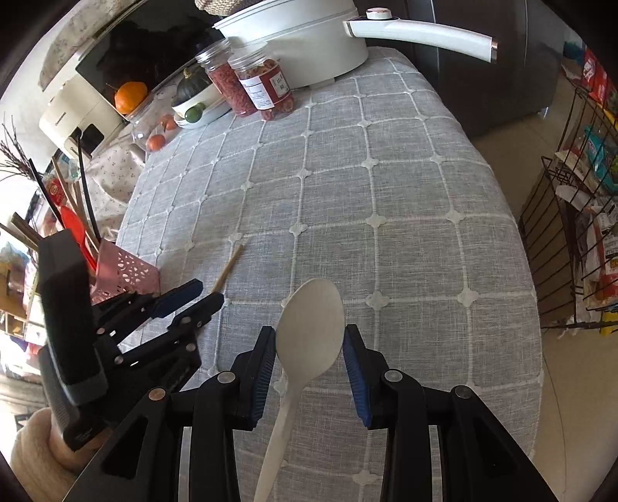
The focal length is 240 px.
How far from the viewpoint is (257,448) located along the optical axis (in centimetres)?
16.0

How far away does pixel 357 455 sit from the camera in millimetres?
134

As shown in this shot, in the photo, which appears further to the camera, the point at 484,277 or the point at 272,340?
the point at 484,277

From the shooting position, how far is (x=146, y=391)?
3.80 inches

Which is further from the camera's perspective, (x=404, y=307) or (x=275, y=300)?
(x=275, y=300)

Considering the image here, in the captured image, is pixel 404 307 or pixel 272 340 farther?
pixel 404 307

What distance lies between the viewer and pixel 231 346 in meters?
0.203

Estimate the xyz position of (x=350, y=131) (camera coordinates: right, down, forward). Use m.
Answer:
(0.047, -0.166, 0.244)

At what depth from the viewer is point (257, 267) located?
22.2cm

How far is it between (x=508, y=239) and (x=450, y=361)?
115 millimetres

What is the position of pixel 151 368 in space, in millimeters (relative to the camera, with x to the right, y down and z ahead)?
(-96, 59, 112)

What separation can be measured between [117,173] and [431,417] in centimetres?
79.0

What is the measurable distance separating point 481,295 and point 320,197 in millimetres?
169

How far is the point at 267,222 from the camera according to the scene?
0.778 ft

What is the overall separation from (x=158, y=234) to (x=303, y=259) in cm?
24.3

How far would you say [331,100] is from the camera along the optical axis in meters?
0.274

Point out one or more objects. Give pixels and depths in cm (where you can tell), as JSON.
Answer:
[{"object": "long handle", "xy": [428, 38]}, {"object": "red spoon", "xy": [75, 228]}, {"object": "basket", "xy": [128, 270], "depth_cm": 21.7}, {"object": "white plastic spoon", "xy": [309, 328], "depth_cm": 11.3}]

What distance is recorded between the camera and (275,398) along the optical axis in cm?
17.3
